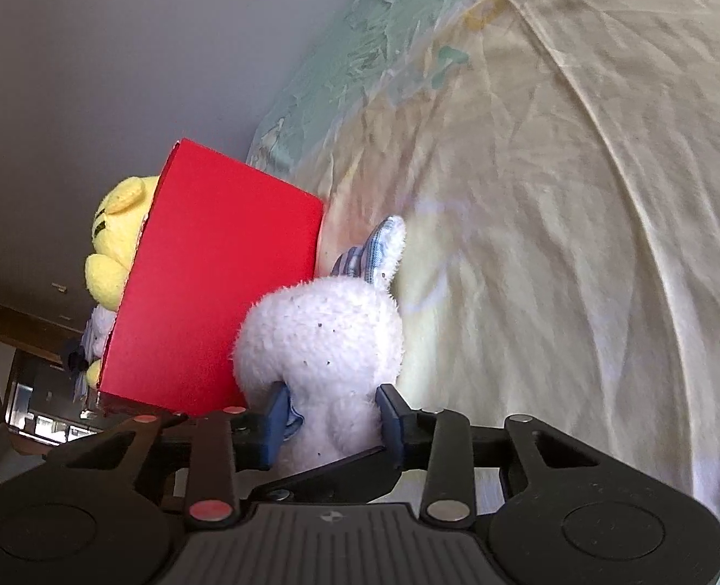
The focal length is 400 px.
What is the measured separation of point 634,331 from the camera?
0.337ft

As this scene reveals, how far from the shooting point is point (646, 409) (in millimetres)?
91

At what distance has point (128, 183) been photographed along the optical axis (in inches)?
9.48

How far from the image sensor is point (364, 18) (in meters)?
0.419

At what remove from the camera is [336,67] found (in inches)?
17.20

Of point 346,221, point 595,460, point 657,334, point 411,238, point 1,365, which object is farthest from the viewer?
point 1,365

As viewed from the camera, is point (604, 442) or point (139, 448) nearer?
point (139, 448)

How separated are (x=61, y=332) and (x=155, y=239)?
9.115 ft

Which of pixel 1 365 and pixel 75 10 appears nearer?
pixel 75 10

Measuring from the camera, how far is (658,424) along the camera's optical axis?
8.7cm

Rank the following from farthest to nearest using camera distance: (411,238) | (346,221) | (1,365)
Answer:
(1,365)
(346,221)
(411,238)

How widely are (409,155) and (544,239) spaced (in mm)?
126

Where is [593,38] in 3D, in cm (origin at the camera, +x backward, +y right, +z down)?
(-13.6, 11.0, -11.6)

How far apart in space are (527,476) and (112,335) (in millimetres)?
224

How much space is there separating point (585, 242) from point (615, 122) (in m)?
0.051

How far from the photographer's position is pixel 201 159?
273 millimetres

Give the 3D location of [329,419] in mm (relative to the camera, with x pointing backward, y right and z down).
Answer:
(-128, -10, 41)

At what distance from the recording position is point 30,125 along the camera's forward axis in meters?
0.681

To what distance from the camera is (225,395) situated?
23.9 centimetres

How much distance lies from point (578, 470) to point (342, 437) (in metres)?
0.079

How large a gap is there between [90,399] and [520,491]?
58.86 inches

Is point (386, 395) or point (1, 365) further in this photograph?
point (1, 365)

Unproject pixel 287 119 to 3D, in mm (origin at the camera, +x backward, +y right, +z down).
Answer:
(-544, -102, -251)
